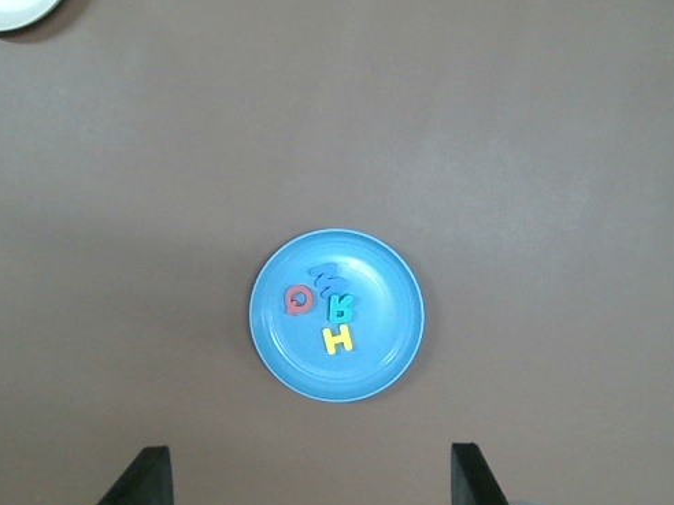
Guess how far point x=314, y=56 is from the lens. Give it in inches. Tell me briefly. Relative to the camera, point x=314, y=56 sits at a depth of 24.0 inches.
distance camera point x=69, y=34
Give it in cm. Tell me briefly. Point x=69, y=34 sits 63.1 centimeters from the camera.
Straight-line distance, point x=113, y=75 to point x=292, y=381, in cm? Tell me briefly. As the crow flies, point x=113, y=75 to point x=292, y=381 is 41.5 centimeters.
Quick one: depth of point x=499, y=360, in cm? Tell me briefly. Point x=499, y=360 lies at roughly 60.9 centimeters from the camera.
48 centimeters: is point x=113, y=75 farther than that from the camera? Yes
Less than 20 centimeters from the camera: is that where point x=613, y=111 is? No
